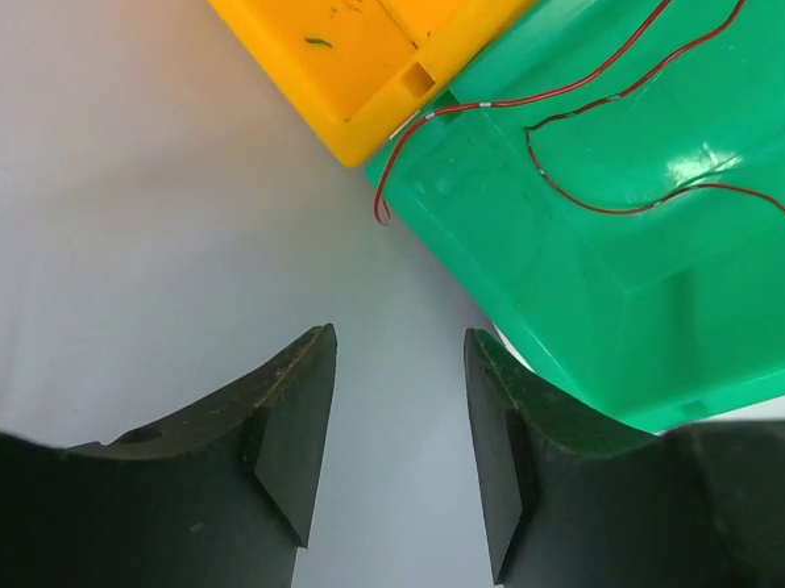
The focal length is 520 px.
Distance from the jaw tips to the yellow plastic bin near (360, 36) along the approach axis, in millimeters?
Around 91 millimeters.
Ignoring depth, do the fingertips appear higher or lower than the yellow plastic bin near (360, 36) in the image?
Lower.
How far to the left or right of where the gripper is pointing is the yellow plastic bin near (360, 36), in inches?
0.5 inches to the left.
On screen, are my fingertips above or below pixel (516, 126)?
Below.
